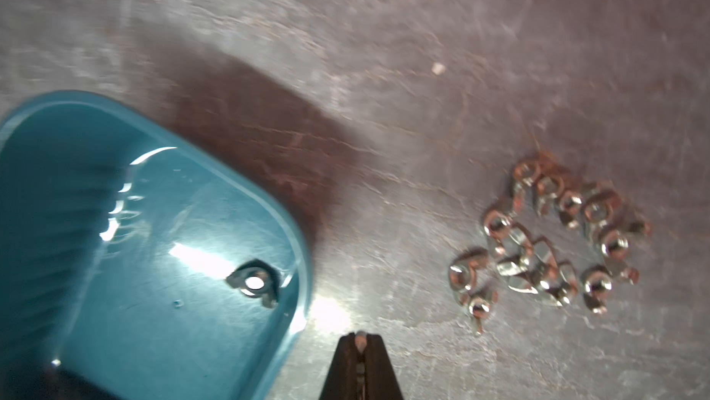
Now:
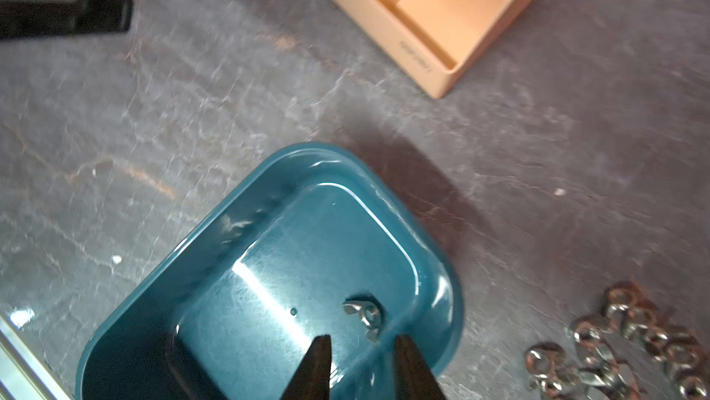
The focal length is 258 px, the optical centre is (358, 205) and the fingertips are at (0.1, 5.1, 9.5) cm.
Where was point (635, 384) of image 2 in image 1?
[552, 259]
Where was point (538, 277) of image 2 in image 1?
[434, 178]
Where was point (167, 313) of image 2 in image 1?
[31, 352]
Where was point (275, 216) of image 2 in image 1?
[110, 209]
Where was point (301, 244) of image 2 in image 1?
[155, 232]
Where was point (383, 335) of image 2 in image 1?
[281, 296]
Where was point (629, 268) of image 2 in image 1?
[533, 135]
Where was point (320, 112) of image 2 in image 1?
[119, 57]
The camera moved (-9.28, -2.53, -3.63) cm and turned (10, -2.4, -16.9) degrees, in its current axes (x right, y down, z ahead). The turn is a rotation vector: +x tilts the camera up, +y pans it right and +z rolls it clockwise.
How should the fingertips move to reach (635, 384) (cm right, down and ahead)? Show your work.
Same point in image 1: (552, 259)
Lens distortion: small
Without the rotation = (552, 259) rotated by (-10, 2.4, 16.9) degrees = (551, 374)
Disparity in x = 551 - 635 = -84 px
Pixels from centre = 551 - 358 = 193 px
Depth = (focal length × move right - pixels from centre × move ahead) / disparity = (258 × (-9.28) - 193 × (-3.63)) / (-84) = (-2394.24 - (-700.59)) / (-84) = -1693.65 / (-84) = 20.2 cm
Right of the camera ≈ 21.8 cm
Down from the camera ≈ 13.2 cm
Offset = (right, down, depth) - fingertips = (21.8, 13.2, 20.2) - (0.1, 5.1, 9.5) = (21.7, 8.1, 10.7) cm
Between the fingers? no
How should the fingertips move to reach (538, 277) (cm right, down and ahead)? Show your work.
Same point in image 1: (434, 178)
Lens distortion: small
Without the rotation = (434, 178) rotated by (-10, 2.4, 16.9) degrees = (444, 248)
Disparity in x = 444 - 538 = -94 px
Pixels from centre = 444 - 358 = 86 px
Depth = (focal length × move right - pixels from centre × move ahead) / disparity = (258 × (-9.28) - 86 × (-3.63)) / (-94) = (-2394.24 - (-312.18)) / (-94) = -2082.06 / (-94) = 22.1 cm
Right of the camera ≈ 15.4 cm
Down from the camera ≈ 5.7 cm
Offset = (right, down, depth) - fingertips = (15.4, 5.7, 22.1) - (0.1, 5.1, 9.5) = (15.3, 0.6, 12.6) cm
Between the fingers? no
